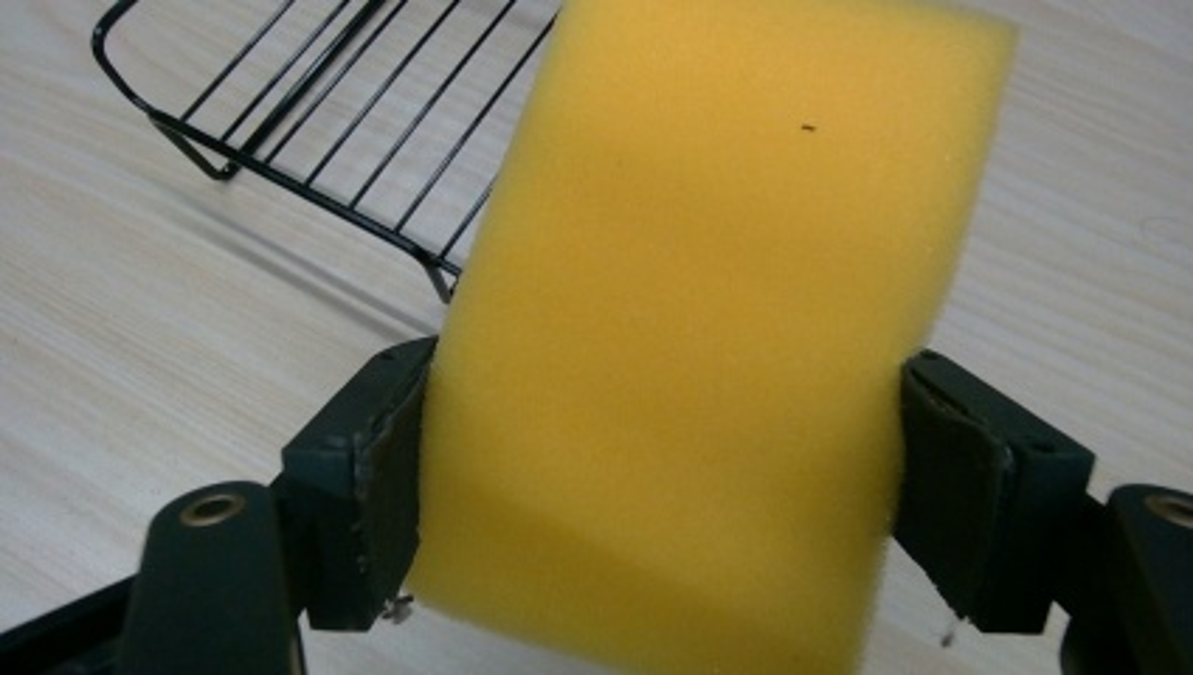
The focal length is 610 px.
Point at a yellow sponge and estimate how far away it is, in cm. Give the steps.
Position in the image: (702, 288)
Edge pixels: (475, 259), (895, 365)
Span in pixels = √((895 - 475)² + (365 - 259)²) = 433 px
True span ≈ 6.2 cm
Depth = focal length × true span / span in pixels = 610 × 6.2 / 433 = 8.7 cm
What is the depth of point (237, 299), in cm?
22.5
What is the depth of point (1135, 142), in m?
0.26
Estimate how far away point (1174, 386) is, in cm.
22.8
